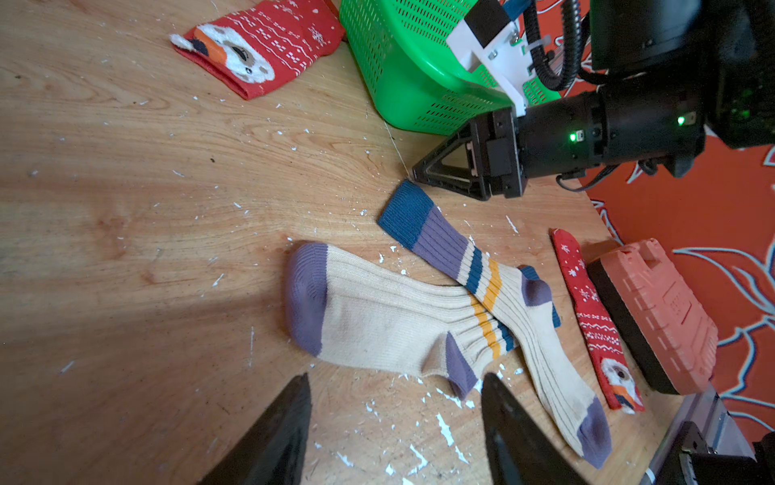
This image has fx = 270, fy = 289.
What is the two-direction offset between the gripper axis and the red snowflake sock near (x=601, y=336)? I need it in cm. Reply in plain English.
To line the gripper up with the red snowflake sock near (x=601, y=336) in its own frame, it should move 28.0 cm right and 18.8 cm down.
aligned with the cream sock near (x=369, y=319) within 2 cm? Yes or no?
no
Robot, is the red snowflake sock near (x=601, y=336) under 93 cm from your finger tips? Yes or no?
yes
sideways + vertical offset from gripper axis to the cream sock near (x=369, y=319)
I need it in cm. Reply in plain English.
To line the gripper up with the cream sock near (x=369, y=319) in its own frame, it should move 1.6 cm left and 5.3 cm down.
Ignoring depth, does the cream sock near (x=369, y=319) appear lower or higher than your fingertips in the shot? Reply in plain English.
In the shot, the cream sock near (x=369, y=319) appears higher than the fingertips.
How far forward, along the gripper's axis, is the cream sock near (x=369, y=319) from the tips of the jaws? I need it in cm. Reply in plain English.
Measured along the approach axis, the fingertips are short of the cream sock near (x=369, y=319) by 8.9 cm.
